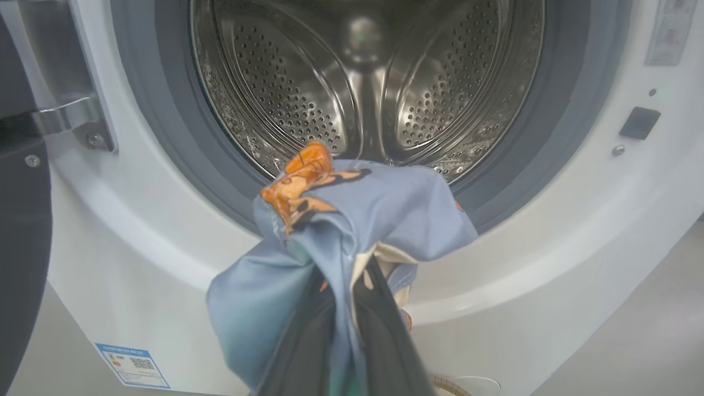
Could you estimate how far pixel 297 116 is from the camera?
0.577 meters

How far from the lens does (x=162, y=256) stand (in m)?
0.272

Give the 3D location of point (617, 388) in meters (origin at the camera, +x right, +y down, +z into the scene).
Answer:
(0.489, 0.350, 0.505)

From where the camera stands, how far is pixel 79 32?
0.189 m

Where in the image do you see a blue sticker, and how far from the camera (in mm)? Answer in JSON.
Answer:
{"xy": [132, 365], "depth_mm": 369}

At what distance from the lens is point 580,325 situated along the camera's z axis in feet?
1.039

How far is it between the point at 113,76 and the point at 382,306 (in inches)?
9.46

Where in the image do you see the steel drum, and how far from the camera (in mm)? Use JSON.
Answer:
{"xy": [361, 73], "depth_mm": 535}

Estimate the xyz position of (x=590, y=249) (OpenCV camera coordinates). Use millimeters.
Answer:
(213, 46, 260)

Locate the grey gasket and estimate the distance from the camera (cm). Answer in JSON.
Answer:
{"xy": [164, 135], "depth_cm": 22.7}

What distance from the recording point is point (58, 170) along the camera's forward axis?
0.225 m

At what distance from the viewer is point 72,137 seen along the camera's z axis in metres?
0.219

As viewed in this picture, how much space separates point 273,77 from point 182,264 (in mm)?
387

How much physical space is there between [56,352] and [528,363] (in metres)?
0.704

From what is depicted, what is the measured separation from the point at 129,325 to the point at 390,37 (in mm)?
540

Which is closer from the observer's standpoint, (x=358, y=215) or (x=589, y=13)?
(x=358, y=215)

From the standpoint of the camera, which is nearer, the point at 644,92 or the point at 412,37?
the point at 644,92

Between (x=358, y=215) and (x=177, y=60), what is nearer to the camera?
(x=358, y=215)

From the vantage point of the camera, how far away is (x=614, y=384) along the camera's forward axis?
1.671ft

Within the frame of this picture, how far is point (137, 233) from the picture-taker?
0.261 meters
